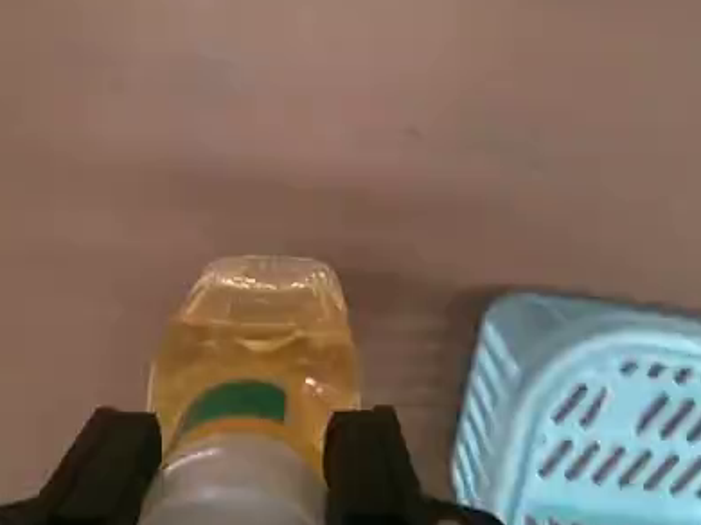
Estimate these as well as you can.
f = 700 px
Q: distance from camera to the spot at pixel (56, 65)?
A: approx. 0.464 metres
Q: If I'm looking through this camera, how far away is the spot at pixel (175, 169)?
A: approx. 0.491 metres
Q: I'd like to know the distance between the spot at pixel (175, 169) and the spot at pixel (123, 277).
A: approx. 0.091 metres
